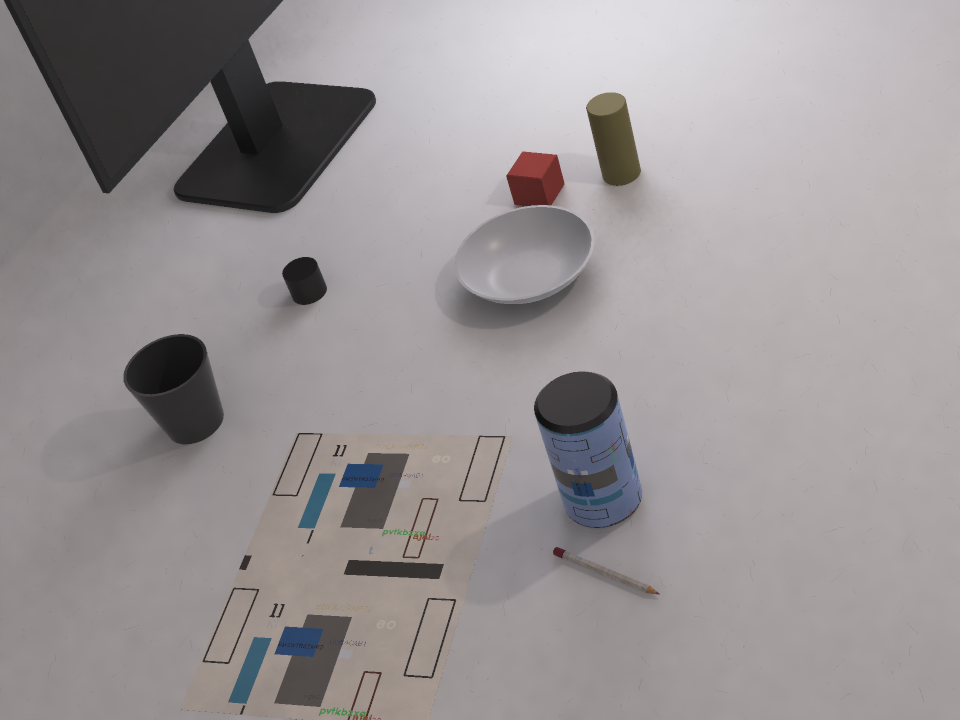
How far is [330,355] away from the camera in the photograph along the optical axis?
1.501 m

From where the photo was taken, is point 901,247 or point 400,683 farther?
point 901,247

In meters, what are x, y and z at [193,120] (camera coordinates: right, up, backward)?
(-0.345, 0.288, -1.872)

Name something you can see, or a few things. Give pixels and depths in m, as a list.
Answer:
- pencil (604, 571): 1.225 m
- bowl (524, 254): 1.533 m

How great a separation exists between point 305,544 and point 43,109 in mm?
902

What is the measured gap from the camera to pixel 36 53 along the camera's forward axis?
1.438 metres

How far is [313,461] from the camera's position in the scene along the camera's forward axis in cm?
140.2

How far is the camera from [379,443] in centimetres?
139.8

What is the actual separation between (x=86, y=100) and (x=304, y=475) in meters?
0.432

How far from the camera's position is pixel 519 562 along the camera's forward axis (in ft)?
4.135

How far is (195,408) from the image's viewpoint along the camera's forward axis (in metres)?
1.426

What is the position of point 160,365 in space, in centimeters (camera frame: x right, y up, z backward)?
(-30.1, -0.5, -146.6)

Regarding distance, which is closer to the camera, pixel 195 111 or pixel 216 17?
pixel 216 17

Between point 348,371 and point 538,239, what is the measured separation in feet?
0.762

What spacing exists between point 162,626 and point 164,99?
0.575m

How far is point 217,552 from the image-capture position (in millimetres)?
1350

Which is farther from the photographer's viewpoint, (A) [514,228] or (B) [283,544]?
(A) [514,228]

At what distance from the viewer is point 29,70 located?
2064 mm
